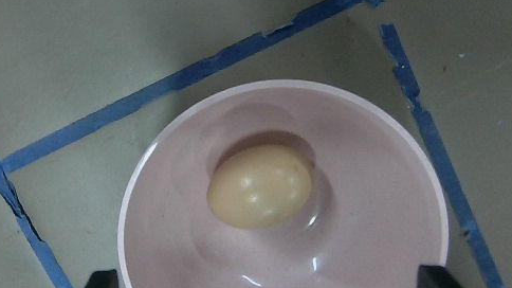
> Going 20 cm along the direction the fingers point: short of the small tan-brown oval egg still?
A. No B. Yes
A
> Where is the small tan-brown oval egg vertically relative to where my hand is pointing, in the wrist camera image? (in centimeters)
0.8 cm up
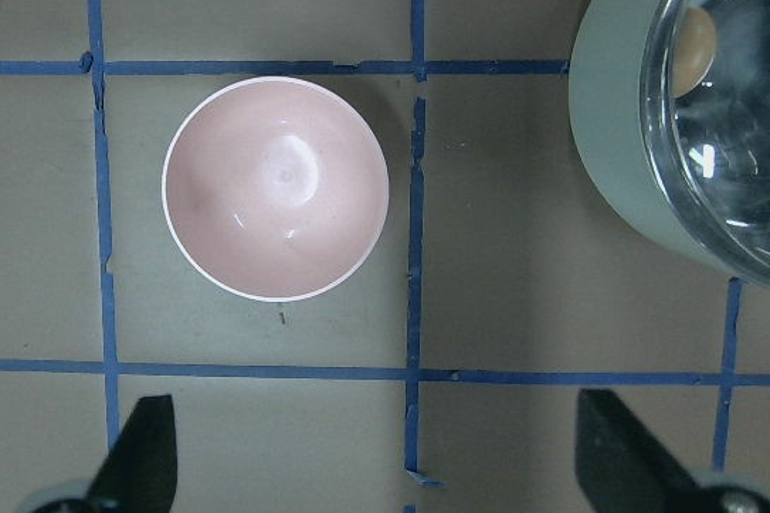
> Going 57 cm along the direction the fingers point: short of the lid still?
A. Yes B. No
B
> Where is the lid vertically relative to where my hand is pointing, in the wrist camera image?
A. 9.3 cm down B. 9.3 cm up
B
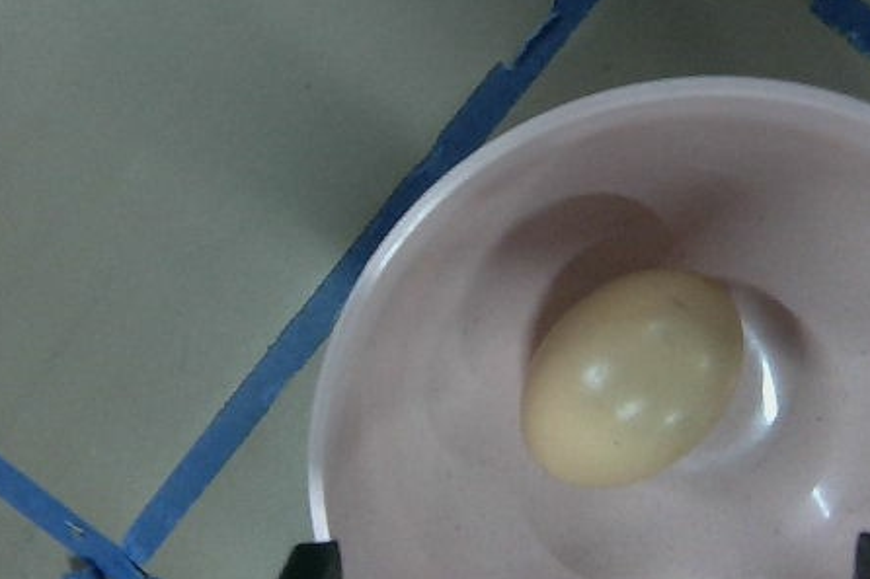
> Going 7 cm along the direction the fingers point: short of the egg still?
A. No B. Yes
A
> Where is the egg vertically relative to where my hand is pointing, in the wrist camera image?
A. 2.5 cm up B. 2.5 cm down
A
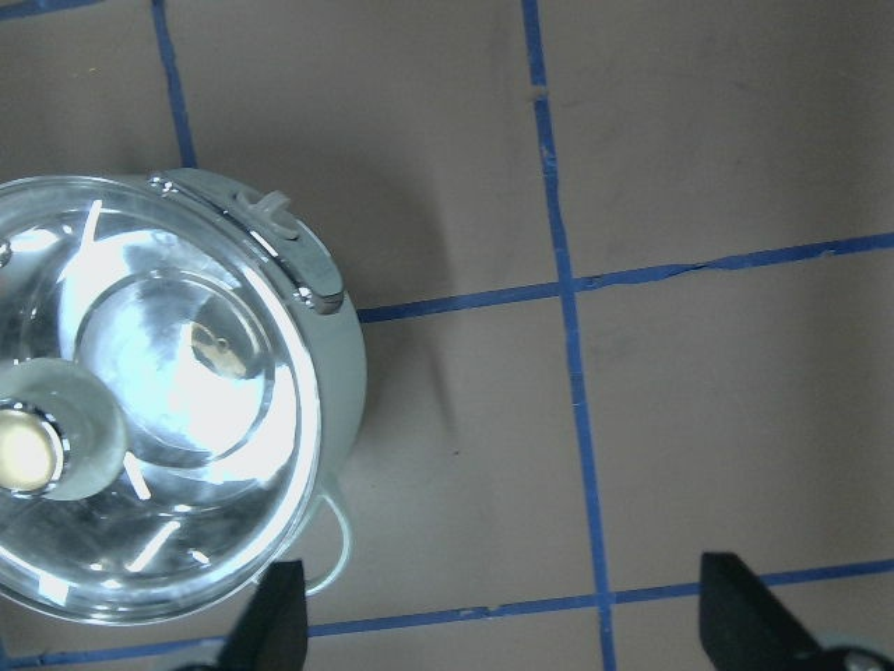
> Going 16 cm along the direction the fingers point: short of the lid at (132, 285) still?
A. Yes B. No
A
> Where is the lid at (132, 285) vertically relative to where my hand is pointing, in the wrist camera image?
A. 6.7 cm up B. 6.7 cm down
A
